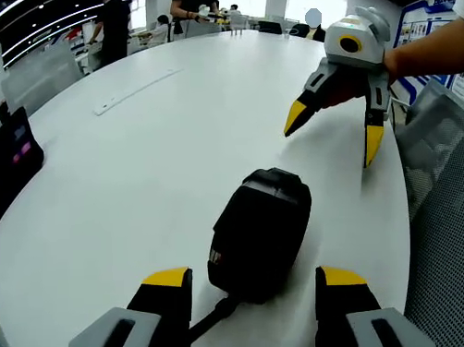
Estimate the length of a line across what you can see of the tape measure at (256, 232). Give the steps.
Physical span ≈ 4.3 cm
Edge pixels: (219, 218), (299, 249)
Span in pixels = √((299 − 219)² + (249 − 218)²) = 86 px
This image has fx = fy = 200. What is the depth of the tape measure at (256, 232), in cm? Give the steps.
Depth = focal length × physical span / span in pixels = 200 × 4.3 / 86 = 10.0 cm
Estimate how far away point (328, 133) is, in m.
0.311
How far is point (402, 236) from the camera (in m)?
0.189
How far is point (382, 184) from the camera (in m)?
0.244
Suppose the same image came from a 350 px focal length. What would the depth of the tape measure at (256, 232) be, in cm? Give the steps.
Depth = focal length × physical span / span in pixels = 350 × 4.3 / 86 = 17.5 cm
